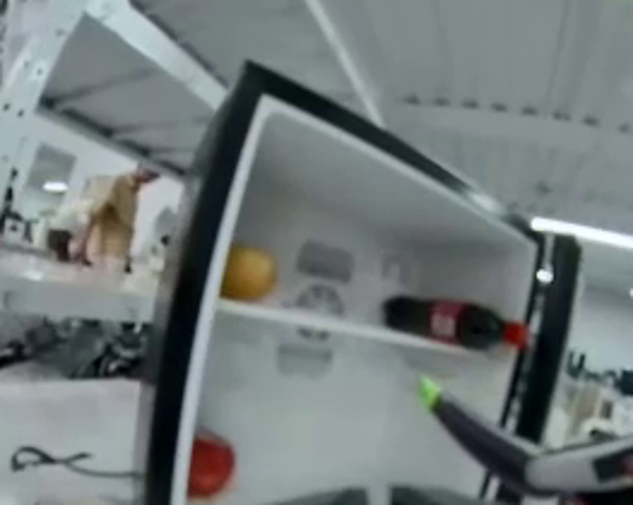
measured depth of pixel 619,366 ... 174.6 inches
camera distance difference pixel 119,407 vs pixel 174,503 ... 24.7 inches
distance camera to the eggplant at 470,431 ... 10.5 inches
far object pixel 463,94 vs pixel 326,462 ... pixel 463,94
distance from the eggplant at 470,431 to pixel 326,462 ... 12.7 inches
